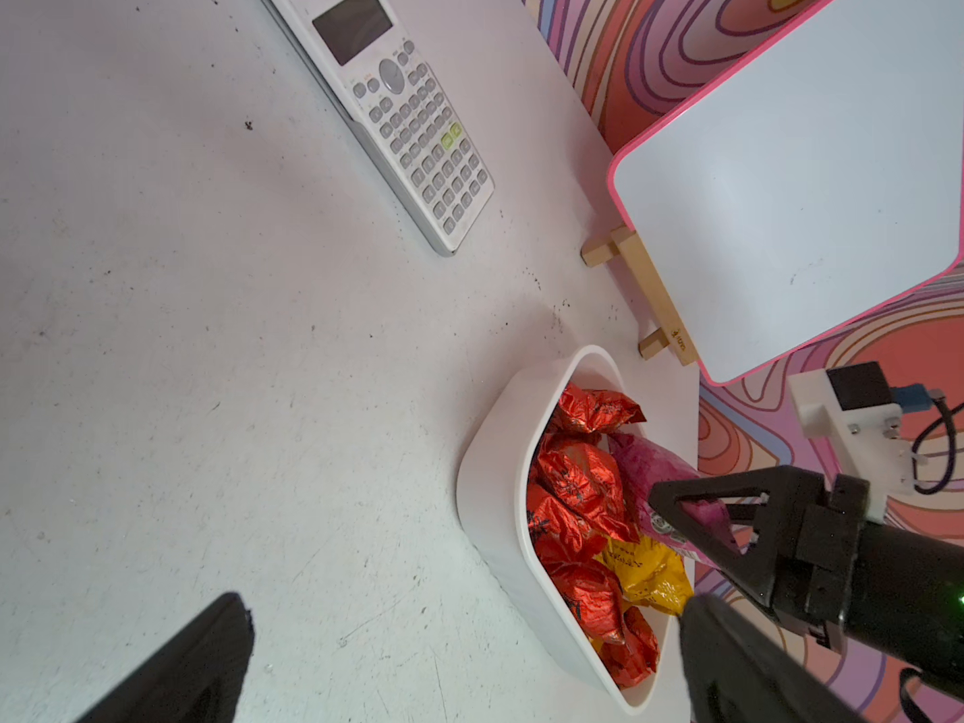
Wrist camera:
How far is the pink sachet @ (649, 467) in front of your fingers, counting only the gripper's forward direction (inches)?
7.4
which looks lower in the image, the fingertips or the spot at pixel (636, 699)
the spot at pixel (636, 699)
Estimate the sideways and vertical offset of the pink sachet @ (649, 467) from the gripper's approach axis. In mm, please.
right 129 and down 114
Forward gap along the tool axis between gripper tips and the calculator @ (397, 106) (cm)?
24.5
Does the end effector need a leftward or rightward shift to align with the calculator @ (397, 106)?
left
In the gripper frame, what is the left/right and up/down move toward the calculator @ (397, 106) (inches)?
left 1.6 and up 3.7
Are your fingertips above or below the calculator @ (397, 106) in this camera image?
below
